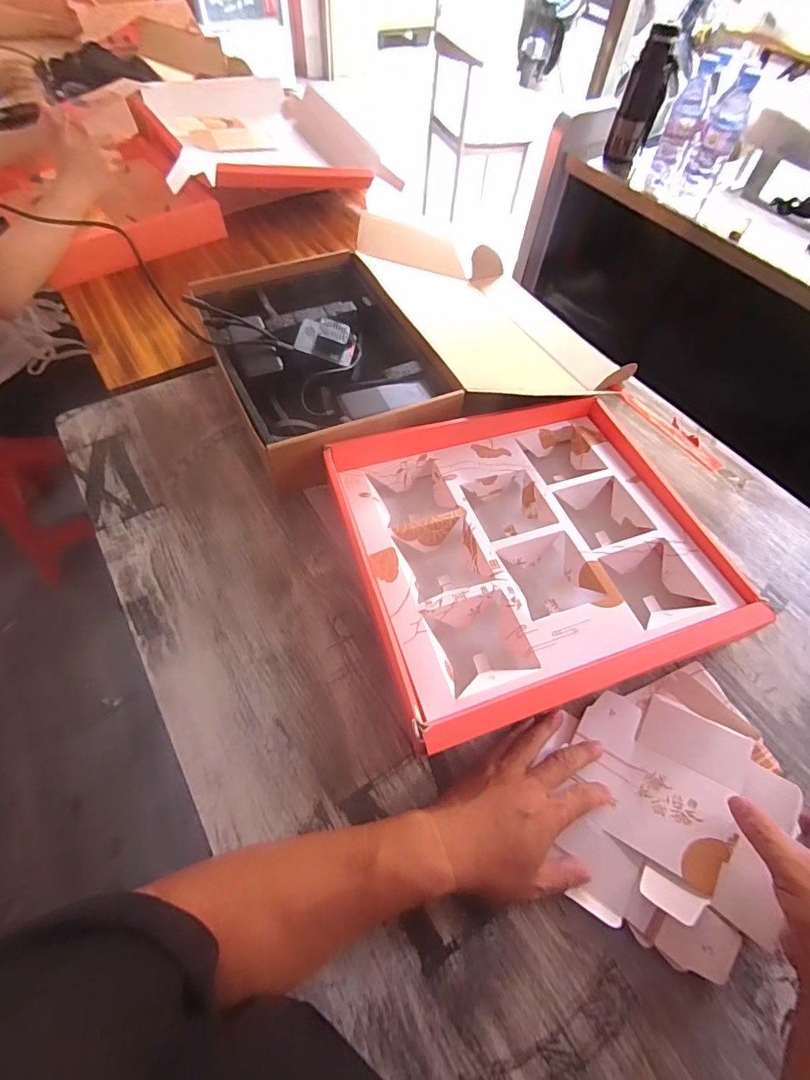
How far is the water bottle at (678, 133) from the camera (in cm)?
92.7
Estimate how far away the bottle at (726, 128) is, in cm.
91.1
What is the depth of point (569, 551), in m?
0.497
